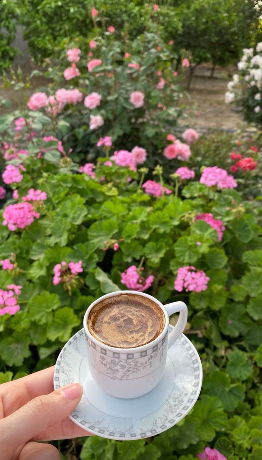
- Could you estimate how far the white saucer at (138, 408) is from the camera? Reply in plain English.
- 43.9 cm or so.
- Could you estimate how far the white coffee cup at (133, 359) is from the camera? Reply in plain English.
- 41.3 cm or so.
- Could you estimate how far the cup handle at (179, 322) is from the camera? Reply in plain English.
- 45.8 cm or so.
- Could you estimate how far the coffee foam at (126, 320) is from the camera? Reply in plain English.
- 44.0 cm or so.
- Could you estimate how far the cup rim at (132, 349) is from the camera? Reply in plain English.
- 40.8 cm or so.
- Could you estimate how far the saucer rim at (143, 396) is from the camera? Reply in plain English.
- 45.1 cm or so.
